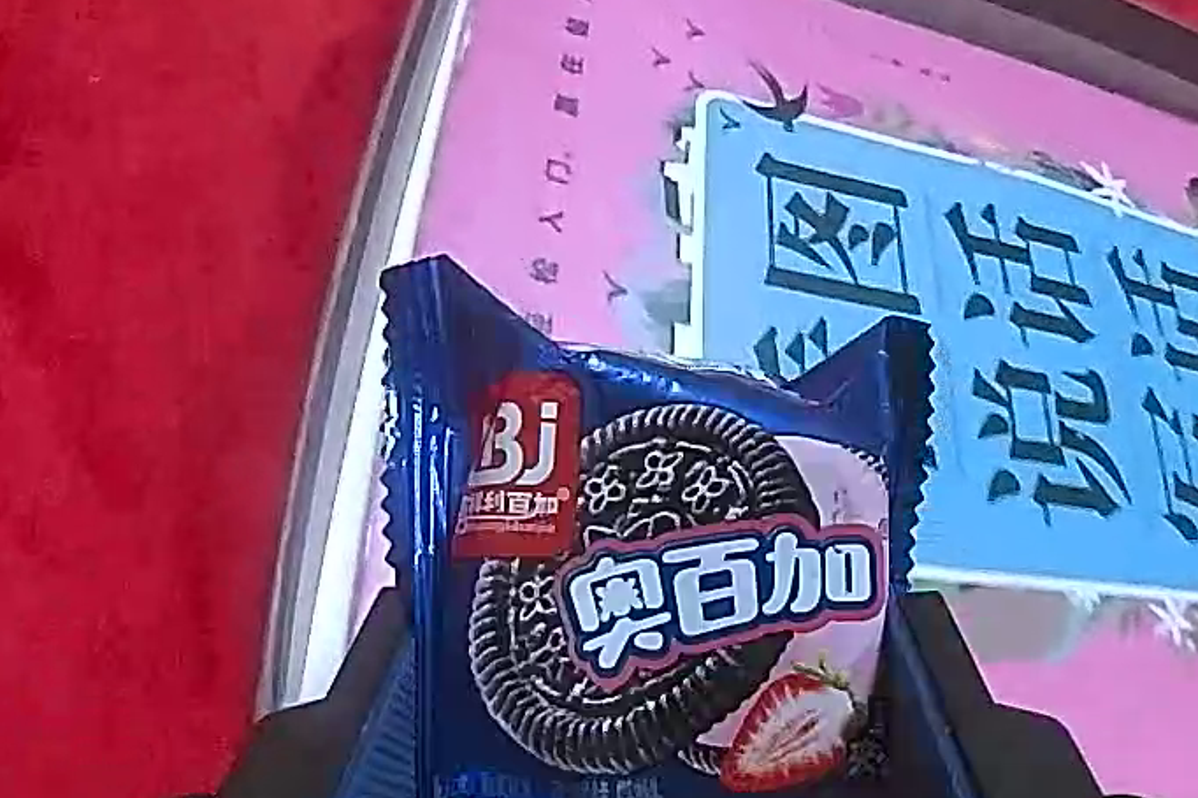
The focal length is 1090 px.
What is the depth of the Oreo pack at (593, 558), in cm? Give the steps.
True span ~ 5.7 cm
Edge pixels: (391, 562), (910, 553)
Span in the image = sqrt((910 - 391)**2 + (562 - 553)**2) = 519 px
Distance = focal length * true span / span in the image = 1090 * 5.7 / 519 = 12.0 cm
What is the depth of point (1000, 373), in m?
0.24
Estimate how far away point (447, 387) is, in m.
0.11
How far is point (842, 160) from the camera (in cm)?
25.7
